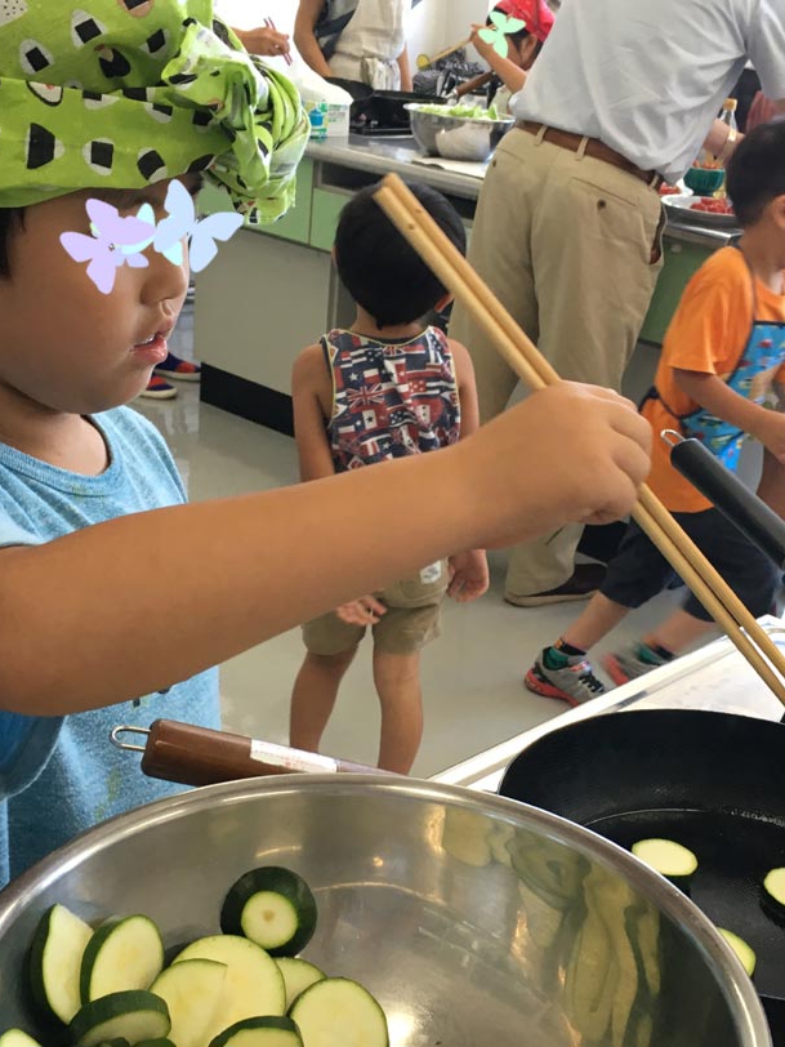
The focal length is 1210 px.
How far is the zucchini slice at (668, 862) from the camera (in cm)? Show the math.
Opposite edges: (636, 841), (693, 874)
True span: about 4.5 cm
Span in pixels = sqrt((693 - 636)^2 + (874 - 841)^2) = 66 px
Distance from the camera = focal length * true span / span in pixels = 1210 * 4.5 / 66 = 82.5 cm
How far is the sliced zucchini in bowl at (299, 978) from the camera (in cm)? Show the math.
Opposite edges: (273, 958), (288, 1004)
True span: about 2.6 cm
Span in pixels = sqrt((288 - 273)^2 + (1004 - 958)^2) = 48 px
Distance from the camera = focal length * true span / span in pixels = 1210 * 2.6 / 48 = 65.5 cm
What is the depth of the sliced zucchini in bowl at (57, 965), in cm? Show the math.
Opposite edges: (68, 908), (50, 1018)
True span: about 5.5 cm
Span in pixels = sqrt((68 - 50)^2 + (1018 - 908)^2) = 111 px
Distance from the camera = focal length * true span / span in pixels = 1210 * 5.5 / 111 = 60.0 cm
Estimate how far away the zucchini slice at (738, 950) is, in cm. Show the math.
Opposite edges: (721, 927), (753, 975)
True span: about 3.5 cm
Span in pixels = sqrt((753 - 721)^2 + (975 - 927)^2) = 58 px
Distance from the camera = focal length * true span / span in pixels = 1210 * 3.5 / 58 = 73.0 cm
